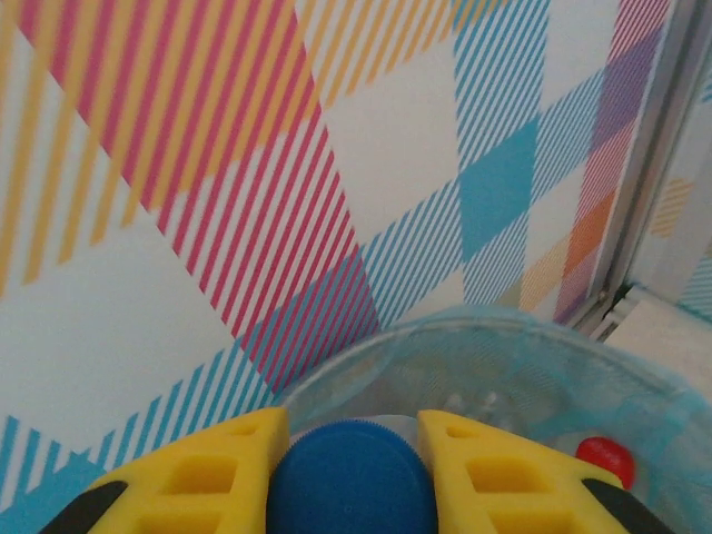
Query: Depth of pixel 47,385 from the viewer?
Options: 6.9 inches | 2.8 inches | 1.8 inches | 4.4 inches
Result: 6.9 inches
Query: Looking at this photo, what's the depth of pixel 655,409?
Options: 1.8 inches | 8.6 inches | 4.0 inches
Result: 8.6 inches
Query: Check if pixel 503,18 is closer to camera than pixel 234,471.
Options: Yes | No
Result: No
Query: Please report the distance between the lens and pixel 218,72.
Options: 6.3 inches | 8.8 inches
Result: 6.3 inches
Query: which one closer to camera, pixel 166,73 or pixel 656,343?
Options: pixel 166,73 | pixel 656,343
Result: pixel 166,73
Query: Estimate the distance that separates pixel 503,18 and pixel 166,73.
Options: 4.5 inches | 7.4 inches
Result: 7.4 inches
